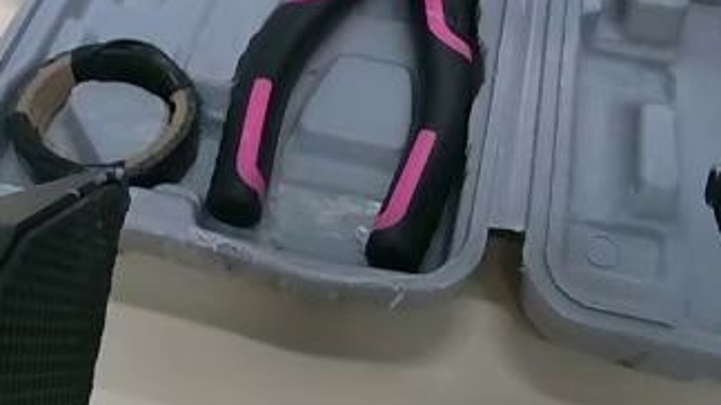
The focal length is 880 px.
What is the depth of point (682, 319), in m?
0.17
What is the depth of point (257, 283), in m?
0.20
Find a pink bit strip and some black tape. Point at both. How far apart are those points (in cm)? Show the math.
Pink bit strip: at (408, 183), depth ≈ 18.8 cm
Black tape: at (141, 65), depth ≈ 20.9 cm
Difference in the image plane ≈ 6.8 cm
Depth difference = 20.9 - 18.8 = 2.1 cm
Straight-line distance = √(difference in the image plane² + depth difference²) = √(6.8² + 2.1²) = 7.1 cm
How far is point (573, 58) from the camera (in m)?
0.21
